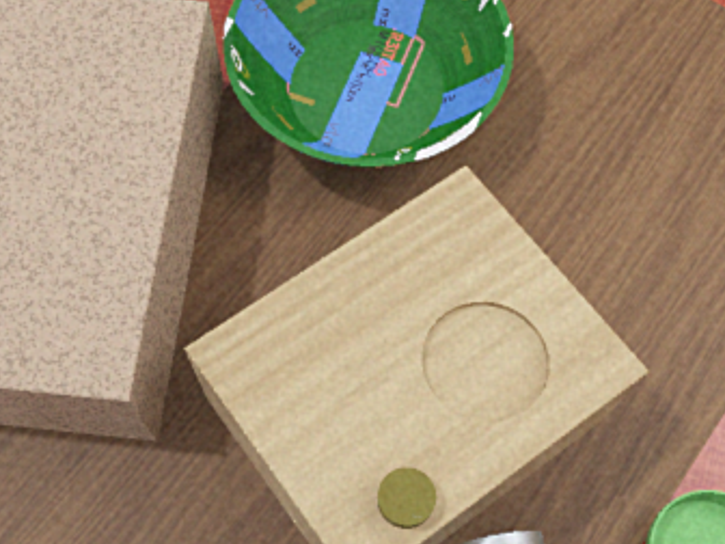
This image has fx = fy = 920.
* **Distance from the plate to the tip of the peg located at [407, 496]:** 0.3 inches
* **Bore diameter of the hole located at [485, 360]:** 2.1 inches
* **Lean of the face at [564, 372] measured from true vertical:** 90 deg
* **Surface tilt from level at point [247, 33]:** 58 deg
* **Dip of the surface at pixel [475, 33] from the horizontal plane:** 55 deg
